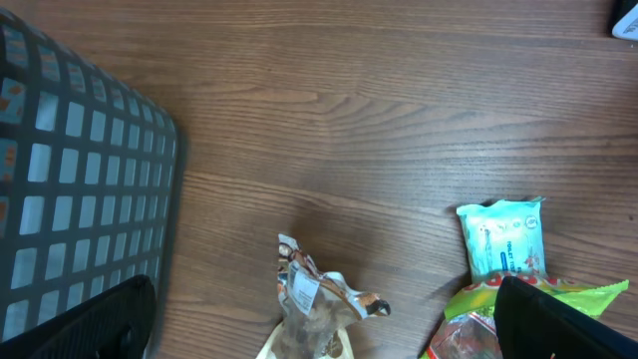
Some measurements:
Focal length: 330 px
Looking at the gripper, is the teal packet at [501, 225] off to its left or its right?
right
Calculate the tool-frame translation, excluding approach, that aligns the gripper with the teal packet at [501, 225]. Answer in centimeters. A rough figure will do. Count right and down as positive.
18, 11
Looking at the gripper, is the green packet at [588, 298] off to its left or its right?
right
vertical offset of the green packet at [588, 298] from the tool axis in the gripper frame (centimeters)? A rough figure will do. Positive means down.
13
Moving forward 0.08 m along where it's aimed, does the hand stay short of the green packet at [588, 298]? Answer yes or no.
yes
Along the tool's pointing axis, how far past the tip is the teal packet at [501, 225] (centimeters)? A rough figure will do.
20
